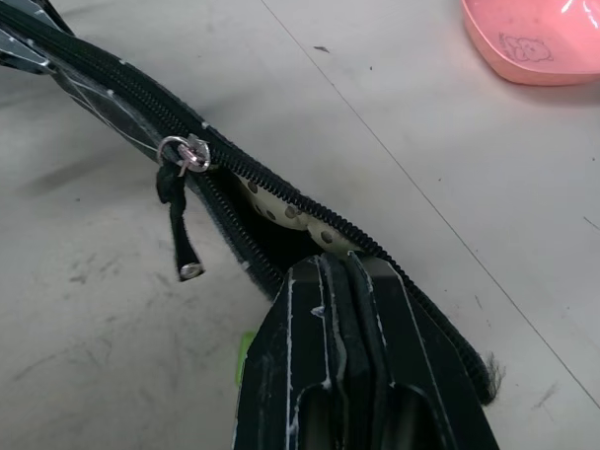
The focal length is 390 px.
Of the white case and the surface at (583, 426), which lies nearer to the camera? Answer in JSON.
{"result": null}
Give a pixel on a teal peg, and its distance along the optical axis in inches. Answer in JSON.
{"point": null, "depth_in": null}
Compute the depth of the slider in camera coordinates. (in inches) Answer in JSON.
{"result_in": 4.4}
